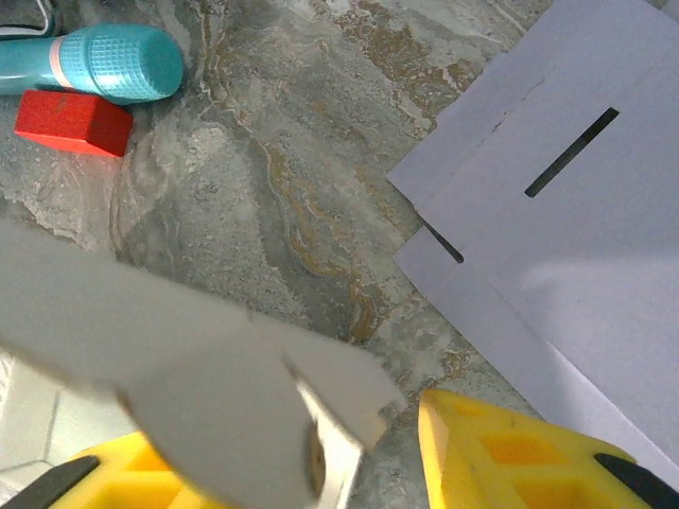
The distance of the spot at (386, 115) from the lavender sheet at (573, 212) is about 10.9 cm.
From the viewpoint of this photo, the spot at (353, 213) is 22.7 cm away.
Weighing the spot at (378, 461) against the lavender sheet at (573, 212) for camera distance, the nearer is the lavender sheet at (573, 212).
